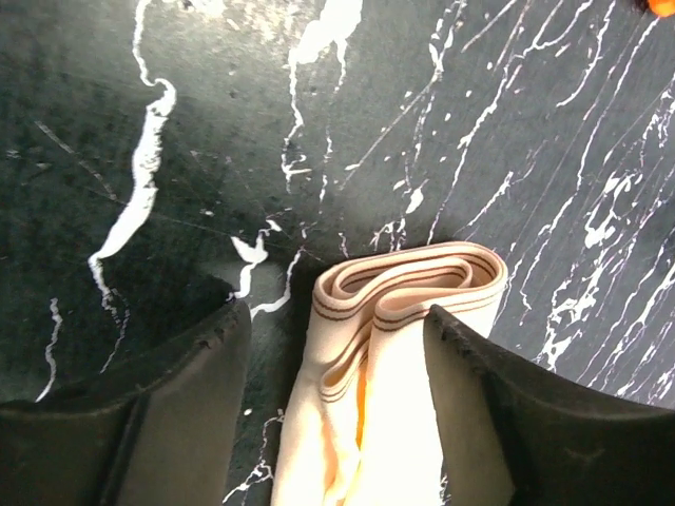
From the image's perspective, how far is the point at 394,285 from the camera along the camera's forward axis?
16.6 centimetres

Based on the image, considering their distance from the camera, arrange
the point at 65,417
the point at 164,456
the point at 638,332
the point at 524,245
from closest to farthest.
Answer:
the point at 65,417 < the point at 164,456 < the point at 524,245 < the point at 638,332

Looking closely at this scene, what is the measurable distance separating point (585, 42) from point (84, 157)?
175 millimetres

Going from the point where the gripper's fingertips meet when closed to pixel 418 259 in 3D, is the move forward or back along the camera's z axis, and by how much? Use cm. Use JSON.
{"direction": "forward", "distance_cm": 2.3}

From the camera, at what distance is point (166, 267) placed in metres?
0.130

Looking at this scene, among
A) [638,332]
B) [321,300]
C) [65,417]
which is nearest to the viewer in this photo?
[65,417]

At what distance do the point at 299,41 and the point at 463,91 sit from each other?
0.062 metres

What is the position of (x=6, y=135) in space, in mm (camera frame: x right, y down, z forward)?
(-71, -25, 98)

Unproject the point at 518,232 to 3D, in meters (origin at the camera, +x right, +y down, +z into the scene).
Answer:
(0.082, -0.009, 0.205)

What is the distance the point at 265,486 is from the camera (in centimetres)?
20.3

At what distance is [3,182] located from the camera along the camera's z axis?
0.102 metres

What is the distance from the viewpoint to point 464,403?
101 mm

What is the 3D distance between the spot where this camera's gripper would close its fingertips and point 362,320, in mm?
13

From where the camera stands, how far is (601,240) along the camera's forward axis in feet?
0.810

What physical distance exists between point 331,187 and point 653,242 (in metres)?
0.243

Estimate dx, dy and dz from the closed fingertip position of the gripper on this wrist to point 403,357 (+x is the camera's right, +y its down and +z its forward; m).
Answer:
(0.024, 0.018, 0.013)

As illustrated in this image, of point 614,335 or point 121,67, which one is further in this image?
point 614,335

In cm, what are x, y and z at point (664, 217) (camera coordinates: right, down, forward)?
(19.9, -2.1, 27.2)

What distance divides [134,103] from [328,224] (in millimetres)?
67

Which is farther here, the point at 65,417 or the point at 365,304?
the point at 365,304

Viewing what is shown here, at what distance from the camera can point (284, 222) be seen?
0.468 ft

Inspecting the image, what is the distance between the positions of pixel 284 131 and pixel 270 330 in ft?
0.229

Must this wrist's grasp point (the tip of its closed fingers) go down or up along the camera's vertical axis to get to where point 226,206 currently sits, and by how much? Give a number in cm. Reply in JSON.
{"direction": "up", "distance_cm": 3.2}

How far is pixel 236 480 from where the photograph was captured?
190mm

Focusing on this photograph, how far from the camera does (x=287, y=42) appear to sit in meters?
0.117

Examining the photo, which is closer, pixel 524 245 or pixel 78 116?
pixel 78 116

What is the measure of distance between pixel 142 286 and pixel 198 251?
0.018 m
